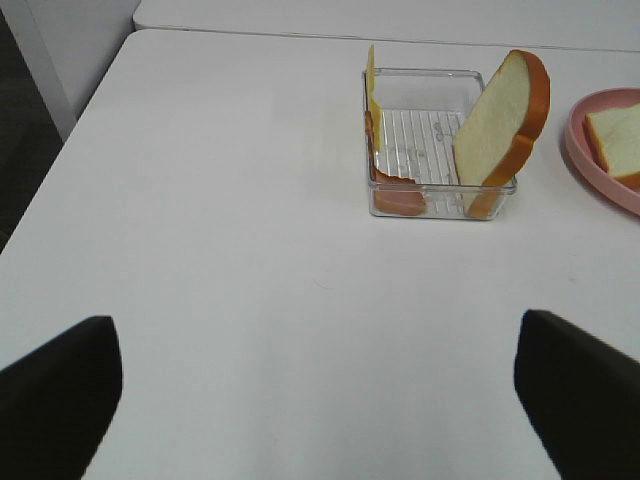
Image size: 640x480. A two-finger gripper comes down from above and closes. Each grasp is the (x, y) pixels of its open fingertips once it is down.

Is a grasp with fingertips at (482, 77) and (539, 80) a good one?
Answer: Yes

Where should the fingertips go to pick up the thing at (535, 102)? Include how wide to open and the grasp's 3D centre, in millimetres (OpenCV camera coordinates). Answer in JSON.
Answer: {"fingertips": [[480, 87], [556, 98]], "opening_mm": 65, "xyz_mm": [176, -111, 440]}

